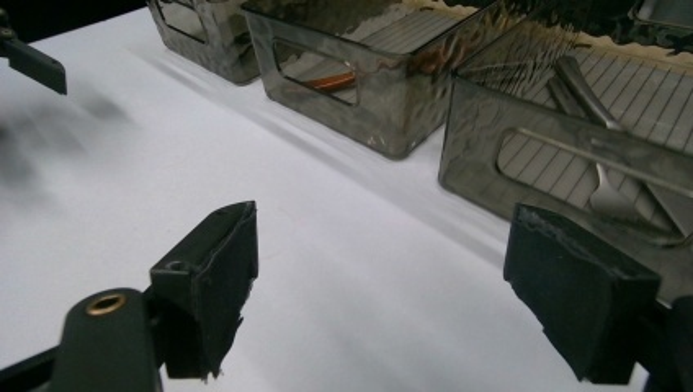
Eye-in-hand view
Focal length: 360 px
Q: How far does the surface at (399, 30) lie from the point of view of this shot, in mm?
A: Approx. 390 millimeters.
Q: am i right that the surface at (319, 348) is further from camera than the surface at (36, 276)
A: No.
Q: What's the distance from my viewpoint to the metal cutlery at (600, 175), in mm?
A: Approx. 219 millimeters.
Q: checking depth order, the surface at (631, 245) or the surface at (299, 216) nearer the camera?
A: The surface at (631, 245).
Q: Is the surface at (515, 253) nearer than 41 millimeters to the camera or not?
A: No.
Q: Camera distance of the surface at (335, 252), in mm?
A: Approx. 198 millimeters.
